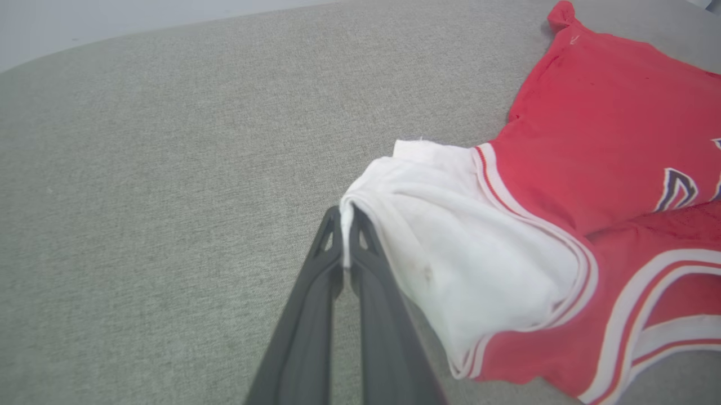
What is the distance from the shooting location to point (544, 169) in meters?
0.17

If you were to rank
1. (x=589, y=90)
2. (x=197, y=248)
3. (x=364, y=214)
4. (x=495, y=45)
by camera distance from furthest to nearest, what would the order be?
(x=495, y=45) > (x=589, y=90) > (x=197, y=248) > (x=364, y=214)

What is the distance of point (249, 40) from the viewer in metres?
0.30

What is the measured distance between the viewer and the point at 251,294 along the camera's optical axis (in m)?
0.15

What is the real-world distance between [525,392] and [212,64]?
35.5cm

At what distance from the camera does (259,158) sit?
0.653 feet

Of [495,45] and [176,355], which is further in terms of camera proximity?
[495,45]

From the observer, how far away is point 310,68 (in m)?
0.26

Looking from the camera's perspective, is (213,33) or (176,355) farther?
(213,33)

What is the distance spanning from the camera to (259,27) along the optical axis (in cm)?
31.6

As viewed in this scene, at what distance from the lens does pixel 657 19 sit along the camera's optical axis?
34.0cm

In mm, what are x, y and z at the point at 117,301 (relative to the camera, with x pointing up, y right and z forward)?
(-62, -138, 148)

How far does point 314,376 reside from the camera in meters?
0.05

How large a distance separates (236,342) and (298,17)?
1.132 feet

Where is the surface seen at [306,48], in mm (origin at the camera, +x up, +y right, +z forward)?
(150, -56, 282)

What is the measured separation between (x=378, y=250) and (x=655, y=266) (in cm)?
17.6

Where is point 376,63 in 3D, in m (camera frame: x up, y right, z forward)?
(0.124, 0.015, 0.263)

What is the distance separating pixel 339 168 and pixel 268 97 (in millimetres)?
100

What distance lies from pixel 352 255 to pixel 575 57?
30.7 cm

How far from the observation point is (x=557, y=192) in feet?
0.52

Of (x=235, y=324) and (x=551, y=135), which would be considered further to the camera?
(x=551, y=135)

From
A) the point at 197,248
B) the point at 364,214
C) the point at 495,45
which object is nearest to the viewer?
the point at 364,214

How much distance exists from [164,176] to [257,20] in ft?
0.78
